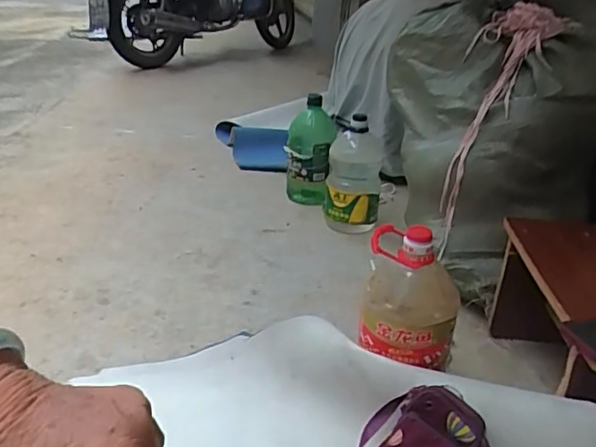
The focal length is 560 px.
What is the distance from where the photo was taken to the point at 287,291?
1.341 metres

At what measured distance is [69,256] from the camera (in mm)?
1461

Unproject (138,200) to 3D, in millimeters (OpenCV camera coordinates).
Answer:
(-520, -74, 1792)

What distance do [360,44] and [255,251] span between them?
3.937 ft

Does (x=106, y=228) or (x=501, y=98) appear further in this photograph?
(x=106, y=228)

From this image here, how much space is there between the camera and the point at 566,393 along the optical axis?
0.861 m

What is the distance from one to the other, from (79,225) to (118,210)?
0.155m

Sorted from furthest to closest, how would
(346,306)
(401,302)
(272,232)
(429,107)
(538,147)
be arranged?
(272,232)
(429,107)
(346,306)
(538,147)
(401,302)

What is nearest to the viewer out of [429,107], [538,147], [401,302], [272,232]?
[401,302]

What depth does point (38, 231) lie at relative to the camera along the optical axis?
161.8 cm

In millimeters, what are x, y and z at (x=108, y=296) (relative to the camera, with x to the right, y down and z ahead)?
(-456, 175, 1322)

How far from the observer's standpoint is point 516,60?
1.339 meters

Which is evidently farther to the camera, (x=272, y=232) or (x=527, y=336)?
(x=272, y=232)

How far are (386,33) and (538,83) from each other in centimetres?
98.8

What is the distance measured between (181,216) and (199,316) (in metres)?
0.509

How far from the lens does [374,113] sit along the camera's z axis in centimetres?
210.4

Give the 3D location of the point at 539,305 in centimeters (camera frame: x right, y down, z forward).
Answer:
(51.6, 17.5, 120.8)

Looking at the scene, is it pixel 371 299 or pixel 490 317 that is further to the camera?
pixel 490 317

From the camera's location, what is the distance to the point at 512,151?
1.228 meters

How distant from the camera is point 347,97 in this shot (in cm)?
233.6

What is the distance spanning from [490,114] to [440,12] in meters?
0.417

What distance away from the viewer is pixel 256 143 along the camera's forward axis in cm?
229.1

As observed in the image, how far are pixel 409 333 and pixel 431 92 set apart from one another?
2.524ft
